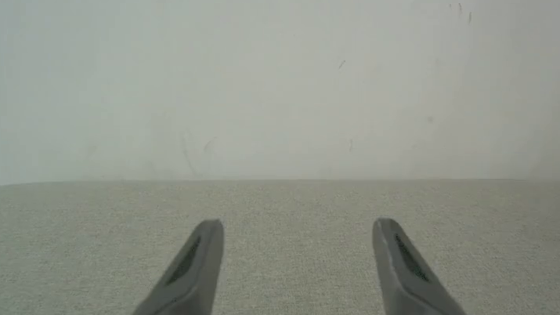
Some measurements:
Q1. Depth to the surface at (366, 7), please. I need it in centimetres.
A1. about 53.2 centimetres

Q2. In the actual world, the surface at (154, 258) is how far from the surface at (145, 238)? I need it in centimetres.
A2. about 3.8 centimetres

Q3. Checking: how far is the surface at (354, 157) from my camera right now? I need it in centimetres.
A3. about 63.7 centimetres

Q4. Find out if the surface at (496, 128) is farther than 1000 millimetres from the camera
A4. no

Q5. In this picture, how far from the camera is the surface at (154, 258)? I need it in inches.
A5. about 13.0 inches

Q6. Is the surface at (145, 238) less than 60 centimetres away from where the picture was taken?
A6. yes

